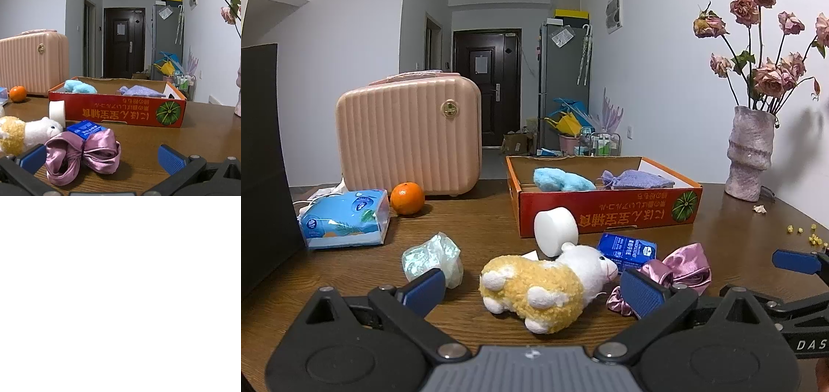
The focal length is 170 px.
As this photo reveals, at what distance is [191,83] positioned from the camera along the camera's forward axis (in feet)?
6.211

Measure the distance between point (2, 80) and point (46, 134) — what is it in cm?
50.1

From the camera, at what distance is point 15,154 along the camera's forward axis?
0.718ft

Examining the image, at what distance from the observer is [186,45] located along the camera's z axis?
98.05 inches

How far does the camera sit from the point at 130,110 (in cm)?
38.0

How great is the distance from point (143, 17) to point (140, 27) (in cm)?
29.9

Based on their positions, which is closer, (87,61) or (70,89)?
(70,89)

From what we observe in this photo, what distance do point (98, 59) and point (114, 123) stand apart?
422.2cm

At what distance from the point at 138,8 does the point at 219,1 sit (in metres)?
3.669

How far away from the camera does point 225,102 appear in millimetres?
1067

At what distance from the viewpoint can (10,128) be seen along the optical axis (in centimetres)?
22.1

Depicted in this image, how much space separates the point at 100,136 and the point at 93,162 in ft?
0.119

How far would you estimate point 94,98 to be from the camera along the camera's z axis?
0.375m

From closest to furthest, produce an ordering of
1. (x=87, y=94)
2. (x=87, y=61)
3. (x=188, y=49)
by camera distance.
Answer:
(x=87, y=94)
(x=188, y=49)
(x=87, y=61)

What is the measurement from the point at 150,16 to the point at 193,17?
260.4 centimetres

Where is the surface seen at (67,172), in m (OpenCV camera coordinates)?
(-0.065, 0.094, 0.194)

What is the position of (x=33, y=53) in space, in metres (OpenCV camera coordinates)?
(-0.296, -0.159, 0.523)

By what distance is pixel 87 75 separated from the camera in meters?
3.936

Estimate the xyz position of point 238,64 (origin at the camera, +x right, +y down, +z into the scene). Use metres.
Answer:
(0.757, -0.220, 0.880)

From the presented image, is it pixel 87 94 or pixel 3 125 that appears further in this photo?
pixel 87 94

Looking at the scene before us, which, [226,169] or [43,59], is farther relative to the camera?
[43,59]

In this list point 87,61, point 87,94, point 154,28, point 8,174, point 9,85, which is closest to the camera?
point 8,174

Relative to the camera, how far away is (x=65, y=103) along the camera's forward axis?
0.385 m
